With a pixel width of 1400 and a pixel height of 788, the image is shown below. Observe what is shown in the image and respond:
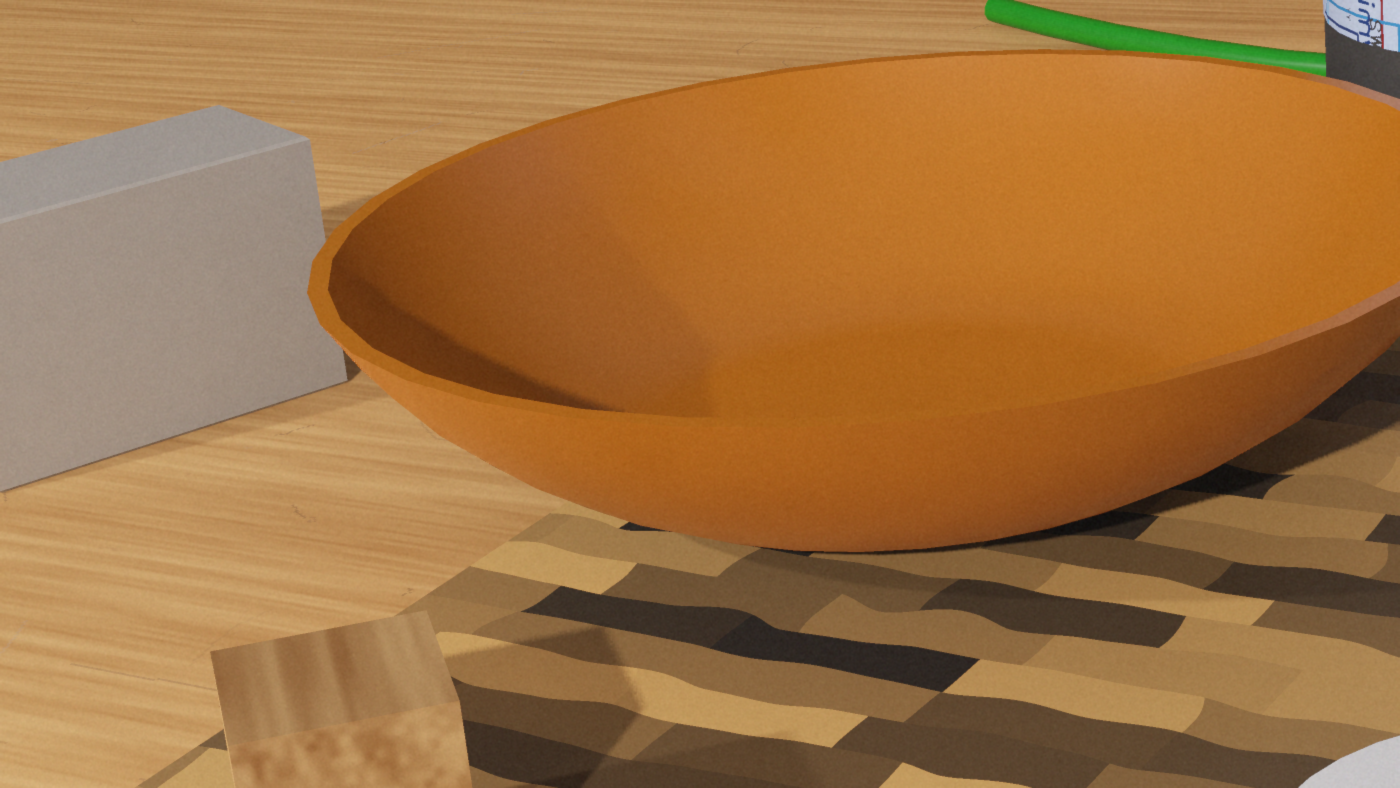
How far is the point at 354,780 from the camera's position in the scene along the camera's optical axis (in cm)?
33.6

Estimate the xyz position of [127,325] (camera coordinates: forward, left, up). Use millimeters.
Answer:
(487, 91, 11)

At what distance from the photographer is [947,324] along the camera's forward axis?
0.495 m

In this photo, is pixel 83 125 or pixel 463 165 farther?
pixel 83 125

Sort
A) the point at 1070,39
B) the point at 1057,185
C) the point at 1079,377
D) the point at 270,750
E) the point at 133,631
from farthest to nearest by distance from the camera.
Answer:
the point at 1070,39
the point at 1057,185
the point at 1079,377
the point at 133,631
the point at 270,750

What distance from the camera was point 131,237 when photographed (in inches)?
19.03

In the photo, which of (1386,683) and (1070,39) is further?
(1070,39)

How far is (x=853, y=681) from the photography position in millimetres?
387

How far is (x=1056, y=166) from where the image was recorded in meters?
0.512

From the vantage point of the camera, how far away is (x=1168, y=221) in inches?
19.53

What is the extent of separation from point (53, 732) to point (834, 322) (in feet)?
0.518

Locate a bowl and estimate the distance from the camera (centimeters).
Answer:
(886, 290), 50.6 centimeters

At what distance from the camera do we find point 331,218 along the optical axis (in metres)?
0.603

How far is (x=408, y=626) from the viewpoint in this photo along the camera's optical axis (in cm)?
35.5

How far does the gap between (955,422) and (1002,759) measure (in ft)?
0.134

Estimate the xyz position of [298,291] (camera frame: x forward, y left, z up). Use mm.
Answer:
(503, 66, 17)

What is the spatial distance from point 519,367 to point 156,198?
0.214 feet

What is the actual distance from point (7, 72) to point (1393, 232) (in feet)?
1.330
